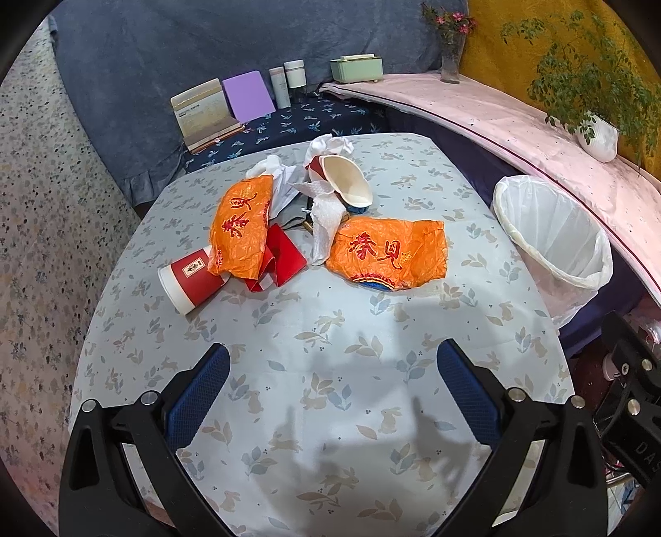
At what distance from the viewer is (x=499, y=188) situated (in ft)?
1.105

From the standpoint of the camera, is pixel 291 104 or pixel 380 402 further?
pixel 291 104

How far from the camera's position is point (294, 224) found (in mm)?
335

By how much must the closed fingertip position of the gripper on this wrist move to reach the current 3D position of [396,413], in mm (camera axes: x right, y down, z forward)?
(55, 88, 53)

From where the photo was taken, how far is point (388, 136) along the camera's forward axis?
1.692 feet

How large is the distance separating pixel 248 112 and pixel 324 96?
35.0 centimetres

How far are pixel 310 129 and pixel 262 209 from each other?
0.570 metres

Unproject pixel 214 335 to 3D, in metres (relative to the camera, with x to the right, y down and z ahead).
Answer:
(-0.131, 0.075, 0.256)

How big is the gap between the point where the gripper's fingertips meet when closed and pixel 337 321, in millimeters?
120

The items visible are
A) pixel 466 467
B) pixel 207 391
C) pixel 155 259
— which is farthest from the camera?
pixel 155 259

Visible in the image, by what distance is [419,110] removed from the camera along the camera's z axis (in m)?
0.562

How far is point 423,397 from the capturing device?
188 millimetres

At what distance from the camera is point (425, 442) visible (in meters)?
0.163

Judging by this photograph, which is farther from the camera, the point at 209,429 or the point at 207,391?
the point at 209,429

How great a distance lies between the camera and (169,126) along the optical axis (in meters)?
0.717

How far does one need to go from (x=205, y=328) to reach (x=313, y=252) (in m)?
0.157

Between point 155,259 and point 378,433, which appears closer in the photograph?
point 378,433

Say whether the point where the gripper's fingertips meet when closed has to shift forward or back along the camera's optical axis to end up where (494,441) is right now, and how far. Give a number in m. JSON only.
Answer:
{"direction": "back", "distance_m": 0.077}

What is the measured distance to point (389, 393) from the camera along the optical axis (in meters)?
0.196

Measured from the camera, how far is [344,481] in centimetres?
15.2

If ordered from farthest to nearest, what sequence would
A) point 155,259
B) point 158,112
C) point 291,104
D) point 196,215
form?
point 291,104 → point 158,112 → point 196,215 → point 155,259

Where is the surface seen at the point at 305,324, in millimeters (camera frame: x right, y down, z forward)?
(-27, 57, 252)

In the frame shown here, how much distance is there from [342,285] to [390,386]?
120 millimetres

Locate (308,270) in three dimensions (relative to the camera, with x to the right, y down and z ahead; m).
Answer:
(-0.027, 0.002, 0.296)

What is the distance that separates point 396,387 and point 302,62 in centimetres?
114.7

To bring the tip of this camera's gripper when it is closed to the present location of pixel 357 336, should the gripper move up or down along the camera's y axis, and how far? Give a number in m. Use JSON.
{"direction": "down", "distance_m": 0.031}

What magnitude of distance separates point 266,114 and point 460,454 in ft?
3.649
